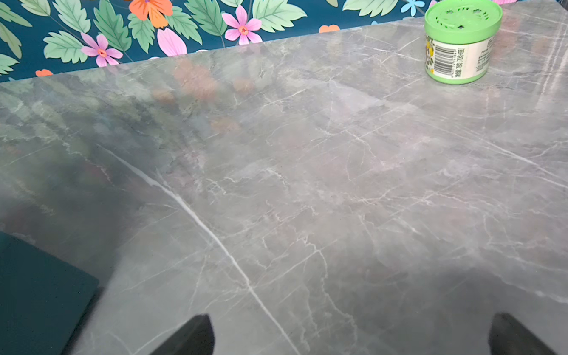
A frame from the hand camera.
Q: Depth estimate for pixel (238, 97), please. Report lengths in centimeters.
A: 35.3
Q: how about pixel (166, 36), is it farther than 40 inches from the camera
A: no
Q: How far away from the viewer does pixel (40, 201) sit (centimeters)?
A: 33.2
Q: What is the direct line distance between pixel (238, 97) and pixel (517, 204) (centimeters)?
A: 29.8
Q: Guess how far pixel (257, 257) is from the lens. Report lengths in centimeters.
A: 21.3
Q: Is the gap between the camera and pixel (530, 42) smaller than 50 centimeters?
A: yes
